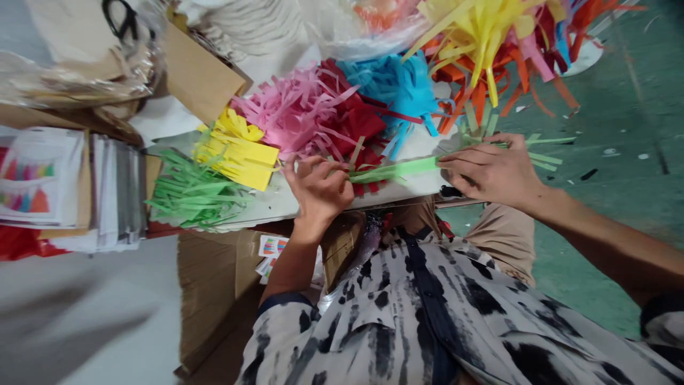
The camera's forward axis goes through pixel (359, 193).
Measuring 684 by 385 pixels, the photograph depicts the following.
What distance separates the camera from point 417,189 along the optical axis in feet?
1.04

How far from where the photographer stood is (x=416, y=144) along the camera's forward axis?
0.32 metres

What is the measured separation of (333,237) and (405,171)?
14.59 inches

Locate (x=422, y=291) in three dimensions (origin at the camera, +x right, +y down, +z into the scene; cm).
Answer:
(9.7, 20.0, 25.9)

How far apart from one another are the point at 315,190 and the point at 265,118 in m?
0.24

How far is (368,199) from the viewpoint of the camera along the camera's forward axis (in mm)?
335

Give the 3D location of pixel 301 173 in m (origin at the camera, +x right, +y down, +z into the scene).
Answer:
(-0.085, -0.038, 0.248)

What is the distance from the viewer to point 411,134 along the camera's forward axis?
314mm

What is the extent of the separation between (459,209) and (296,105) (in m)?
1.13

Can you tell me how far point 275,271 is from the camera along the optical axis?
0.29 m

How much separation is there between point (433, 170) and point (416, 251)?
257 millimetres

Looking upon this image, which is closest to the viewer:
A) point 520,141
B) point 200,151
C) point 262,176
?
point 520,141

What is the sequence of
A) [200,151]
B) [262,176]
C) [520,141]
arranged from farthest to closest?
[200,151], [262,176], [520,141]

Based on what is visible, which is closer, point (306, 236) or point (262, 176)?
point (306, 236)

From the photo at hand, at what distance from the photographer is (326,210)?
0.881ft

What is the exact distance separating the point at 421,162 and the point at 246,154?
0.35m

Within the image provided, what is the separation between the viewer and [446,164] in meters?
0.27

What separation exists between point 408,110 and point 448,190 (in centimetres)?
20.2

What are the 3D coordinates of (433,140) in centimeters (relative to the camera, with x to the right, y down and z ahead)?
(13.8, -13.1, 31.3)

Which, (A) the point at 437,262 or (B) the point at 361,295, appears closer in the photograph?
(B) the point at 361,295

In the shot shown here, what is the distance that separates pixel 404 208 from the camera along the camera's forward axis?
588 millimetres

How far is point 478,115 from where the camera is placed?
28.8cm

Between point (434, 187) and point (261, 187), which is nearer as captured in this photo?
point (434, 187)
